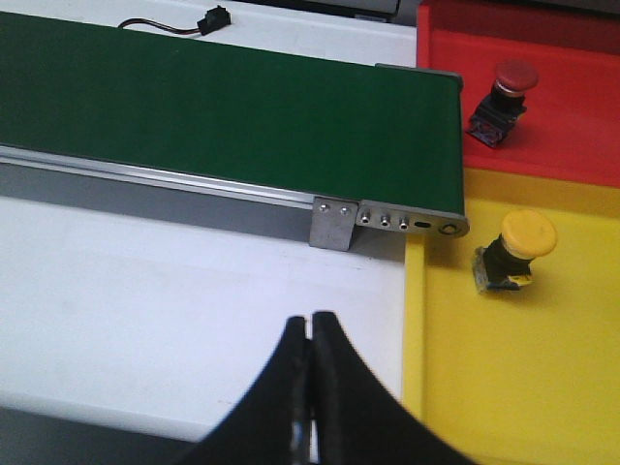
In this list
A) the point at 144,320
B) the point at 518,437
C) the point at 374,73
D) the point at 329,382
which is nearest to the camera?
the point at 329,382

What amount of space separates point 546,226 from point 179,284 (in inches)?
10.81

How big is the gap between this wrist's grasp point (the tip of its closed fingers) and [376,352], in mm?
253

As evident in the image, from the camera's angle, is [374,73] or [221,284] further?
[374,73]

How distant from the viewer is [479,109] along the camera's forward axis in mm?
457

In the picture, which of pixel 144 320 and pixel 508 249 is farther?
pixel 144 320

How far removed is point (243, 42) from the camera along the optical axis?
0.546 metres

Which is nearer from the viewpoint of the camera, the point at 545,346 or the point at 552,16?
the point at 545,346

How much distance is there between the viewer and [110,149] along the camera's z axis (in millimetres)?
358

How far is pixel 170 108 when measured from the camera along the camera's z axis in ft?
1.259

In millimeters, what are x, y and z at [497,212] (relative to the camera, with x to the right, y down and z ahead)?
(171, -8, 430)

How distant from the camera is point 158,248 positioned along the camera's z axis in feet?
1.294

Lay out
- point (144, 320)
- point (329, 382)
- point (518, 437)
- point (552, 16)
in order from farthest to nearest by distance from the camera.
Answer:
point (552, 16), point (144, 320), point (518, 437), point (329, 382)

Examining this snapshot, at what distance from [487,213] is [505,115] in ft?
0.307

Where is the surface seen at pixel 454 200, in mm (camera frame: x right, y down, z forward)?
(108, -16, 350)

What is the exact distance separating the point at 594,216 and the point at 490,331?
160mm

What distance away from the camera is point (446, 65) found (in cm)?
53.7

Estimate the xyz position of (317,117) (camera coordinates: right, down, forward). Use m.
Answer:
(0.008, -0.084, 0.388)

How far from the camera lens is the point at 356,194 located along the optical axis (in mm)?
348

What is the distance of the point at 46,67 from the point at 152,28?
0.574 ft

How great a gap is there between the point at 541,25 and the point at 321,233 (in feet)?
1.254

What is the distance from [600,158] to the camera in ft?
1.541

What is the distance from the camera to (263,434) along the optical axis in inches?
2.64

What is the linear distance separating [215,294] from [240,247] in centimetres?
4.6

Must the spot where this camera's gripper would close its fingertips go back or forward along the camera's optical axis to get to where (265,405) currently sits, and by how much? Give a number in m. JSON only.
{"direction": "back", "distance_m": 0.041}

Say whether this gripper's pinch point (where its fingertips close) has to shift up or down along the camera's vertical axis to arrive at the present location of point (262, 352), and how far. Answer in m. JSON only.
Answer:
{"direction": "down", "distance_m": 0.064}

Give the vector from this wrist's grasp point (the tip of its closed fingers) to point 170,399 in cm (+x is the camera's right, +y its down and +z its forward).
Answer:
(-9.6, 9.1, 21.3)
